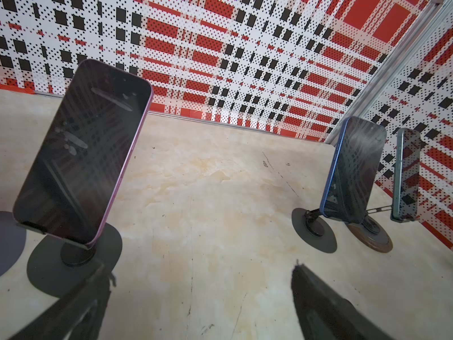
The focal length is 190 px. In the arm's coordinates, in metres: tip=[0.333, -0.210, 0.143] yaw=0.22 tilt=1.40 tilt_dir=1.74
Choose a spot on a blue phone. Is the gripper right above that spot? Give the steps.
Blue phone: at (361, 138)
Going straight down, the gripper lands: below the image
Error right in the image ≈ 0.251 m
Error up in the image ≈ 0.209 m
Image right, in the arm's axes = (cos(yaw), sin(yaw)) = (cos(0.22), sin(0.22)) = (0.976, 0.218)
Image up, in the arm's axes = (-sin(yaw), cos(yaw)) = (-0.218, 0.976)
Move = error right × image right + error up × image up = 0.251 × (0.976, 0.218) + 0.209 × (-0.218, 0.976) = (0.199, 0.259) m
Target = tip + move = (0.333, -0.210) + (0.199, 0.259) = (0.532, 0.049) m
Length of the move = √(0.199² + 0.259²) = 0.327 m
Lined up (within 0.02 m)? 0.327 ≥ 0.02, so no
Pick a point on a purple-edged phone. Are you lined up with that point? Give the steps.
Purple-edged phone: at (69, 189)
Going straight down, the gripper lands: below the image
Error right in the image ≈ -0.101 m
Error up in the image ≈ 0.076 m
Image right, in the arm's axes = (cos(yaw), sin(yaw)) = (cos(0.22), sin(0.22)) = (0.976, 0.218)
Image up, in the arm's axes = (-sin(yaw), cos(yaw)) = (-0.218, 0.976)
Move = error right × image right + error up × image up = -0.101 × (0.976, 0.218) + 0.076 × (-0.218, 0.976) = (-0.115, 0.052) m
Target = tip + move = (0.333, -0.210) + (-0.115, 0.052) = (0.218, -0.158) m
Length of the move = √((-0.115)² + 0.052²) = 0.126 m
Lined up (within 0.02 m)? 0.126 ≥ 0.02, so no
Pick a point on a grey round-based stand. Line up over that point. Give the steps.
Grey round-based stand: at (54, 276)
Going straight down, the gripper lands: below the image
Error right in the image ≈ -0.110 m
Error up in the image ≈ 0.048 m
Image right, in the arm's axes = (cos(yaw), sin(yaw)) = (cos(0.22), sin(0.22)) = (0.976, 0.218)
Image up, in the arm's axes = (-sin(yaw), cos(yaw)) = (-0.218, 0.976)
Move = error right × image right + error up × image up = -0.110 × (0.976, 0.218) + 0.048 × (-0.218, 0.976) = (-0.118, 0.023) m
Target = tip + move = (0.333, -0.210) + (-0.118, 0.023) = (0.215, -0.187) m
Length of the move = √((-0.118)² + 0.023²) = 0.120 m
Lined up already (within 0.02 m)? 0.120 ≥ 0.02, so no
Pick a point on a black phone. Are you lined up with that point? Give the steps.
Black phone: at (409, 139)
Going straight down, the gripper lands: below the image
Error right in the image ≈ 0.370 m
Error up in the image ≈ 0.244 m
Image right, in the arm's axes = (cos(yaw), sin(yaw)) = (cos(0.22), sin(0.22)) = (0.976, 0.218)
Image up, in the arm's axes = (-sin(yaw), cos(yaw)) = (-0.218, 0.976)
Move = error right × image right + error up × image up = 0.370 × (0.976, 0.218) + 0.244 × (-0.218, 0.976) = (0.308, 0.319) m
Target = tip + move = (0.333, -0.210) + (0.308, 0.319) = (0.641, 0.109) m
Length of the move = √(0.308² + 0.319²) = 0.443 m
Lined up (within 0.02 m)? 0.443 ≥ 0.02, so no
